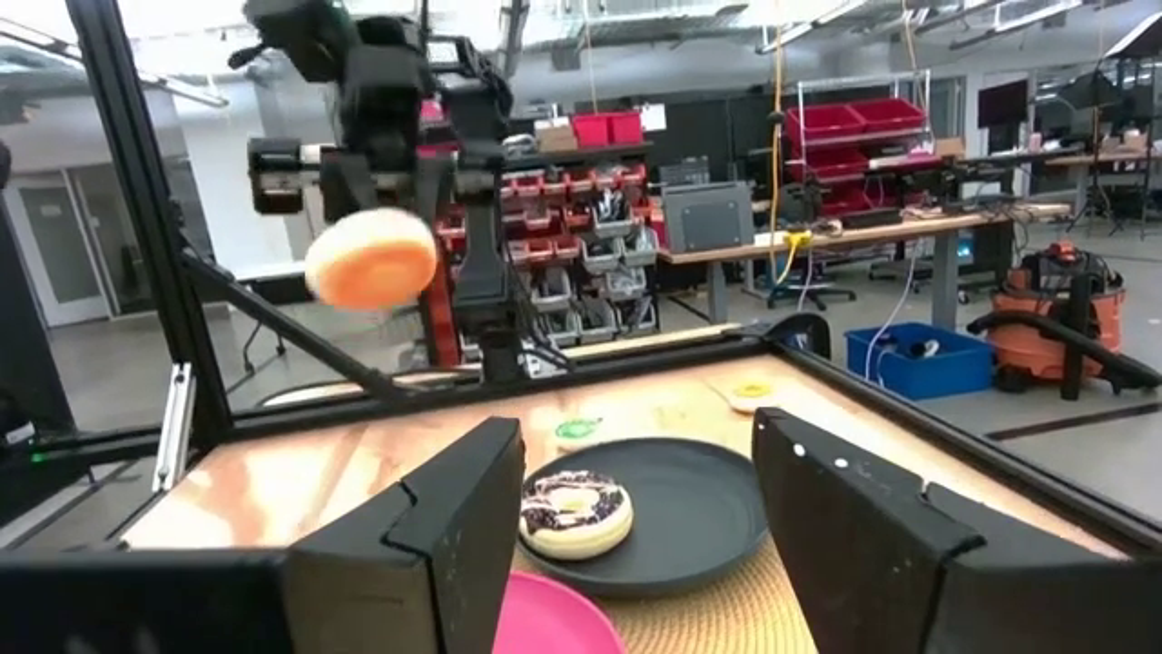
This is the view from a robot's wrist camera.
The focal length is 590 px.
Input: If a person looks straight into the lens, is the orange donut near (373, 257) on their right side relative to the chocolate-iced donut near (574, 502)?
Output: yes
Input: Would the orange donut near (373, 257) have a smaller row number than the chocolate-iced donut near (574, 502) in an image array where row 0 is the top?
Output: yes
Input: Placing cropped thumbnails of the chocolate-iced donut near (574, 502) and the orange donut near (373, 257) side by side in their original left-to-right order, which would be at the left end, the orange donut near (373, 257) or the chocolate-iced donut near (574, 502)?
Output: the orange donut
